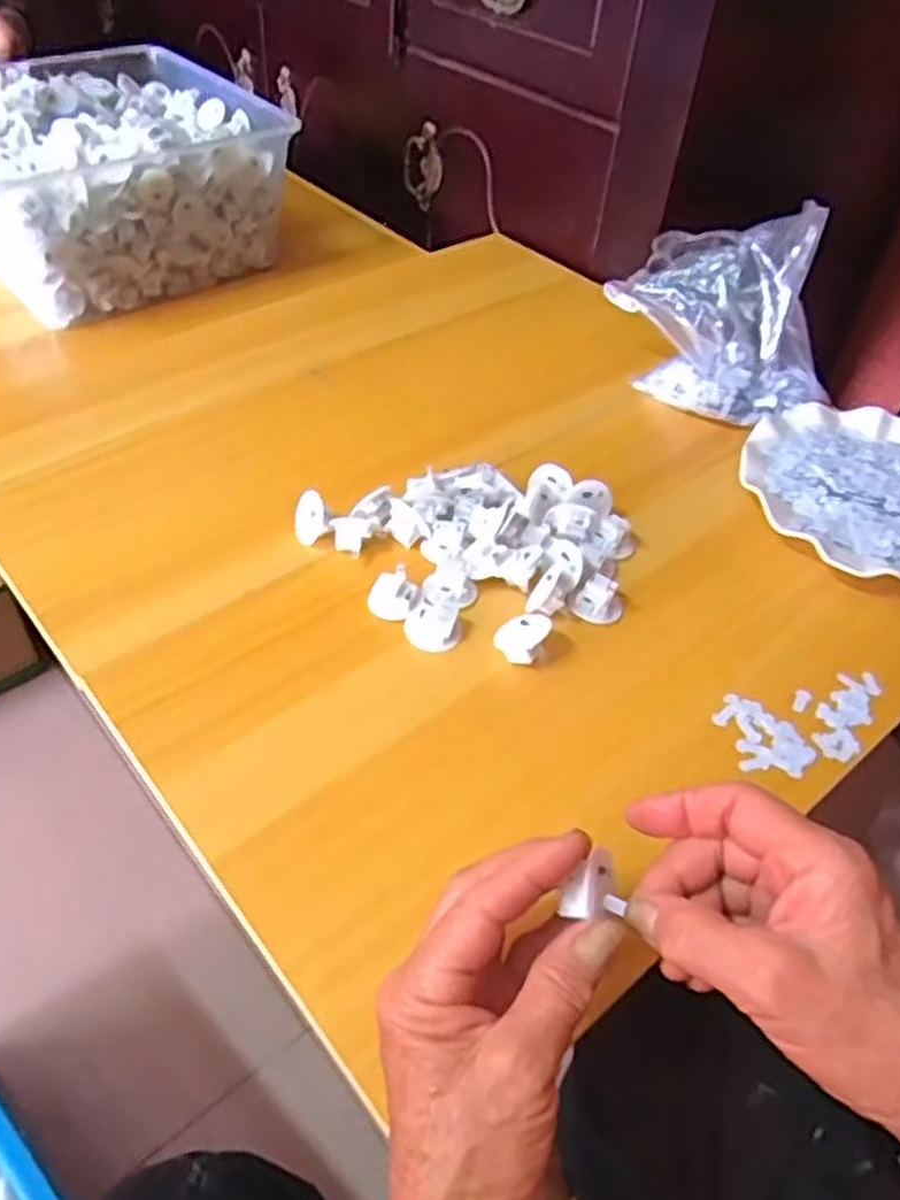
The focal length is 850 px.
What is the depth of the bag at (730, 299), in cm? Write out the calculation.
Opposite edges: (603, 288), (804, 286)
Real size ~ 15.5 cm
Apparent size = sqrt((804 - 603)**2 + (288 - 286)**2) = 201 px
Distance from the camera = focal length * real size / apparent size = 850 * 15.5 / 201 = 65.5 cm
